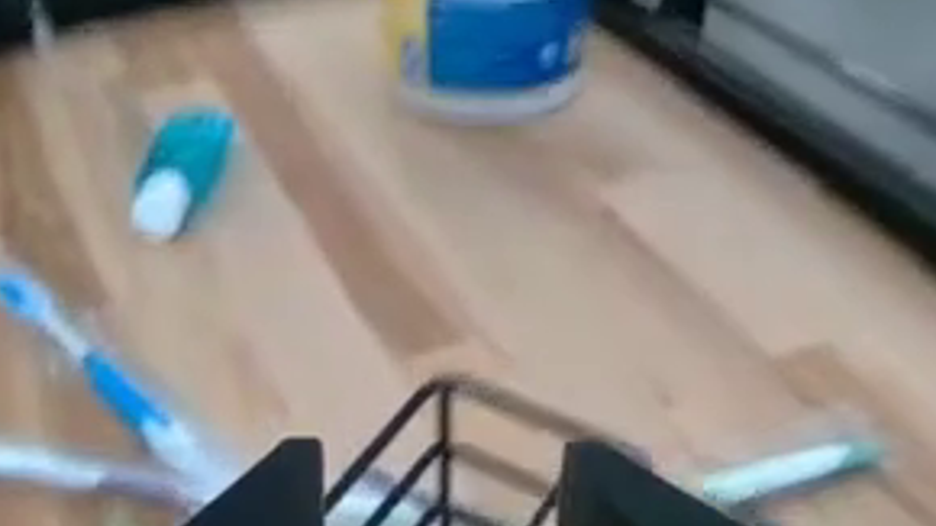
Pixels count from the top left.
> The small teal tube located at [182, 169] width (cm)? Round it. Number only.
4
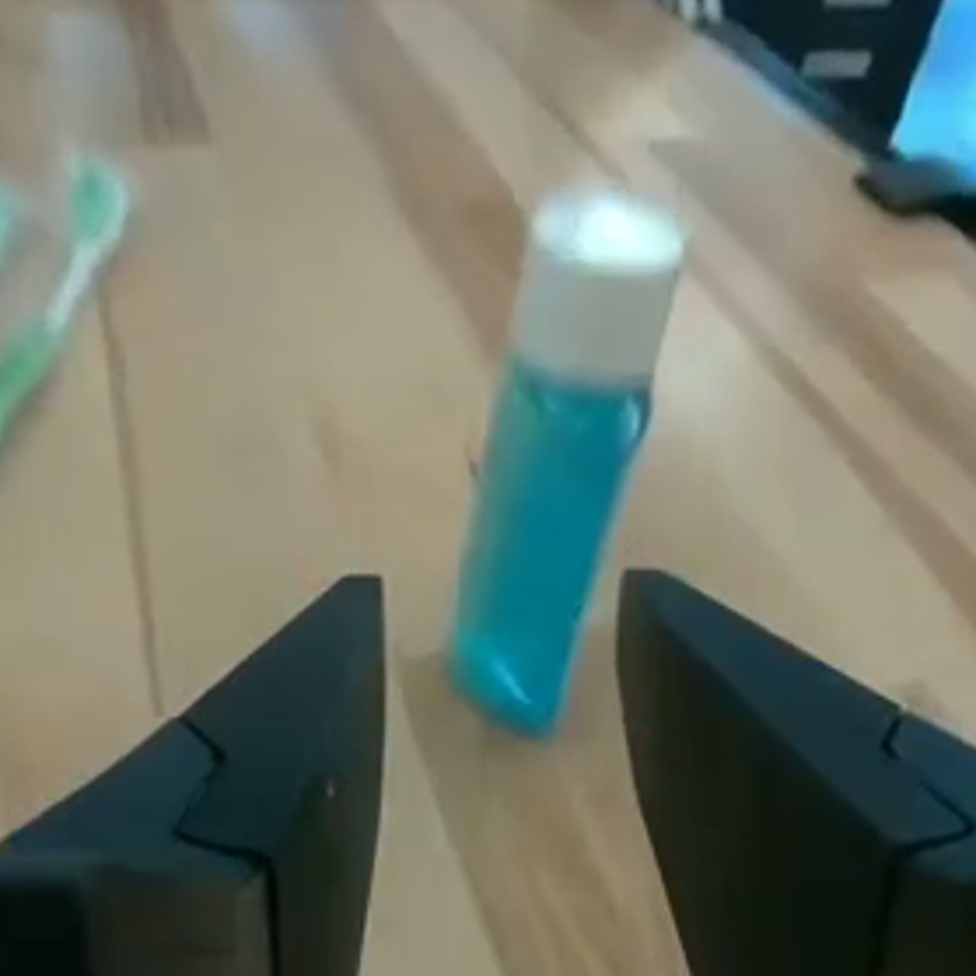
> The tube located at [550, 449] width (cm)? Round it. Number only.
2
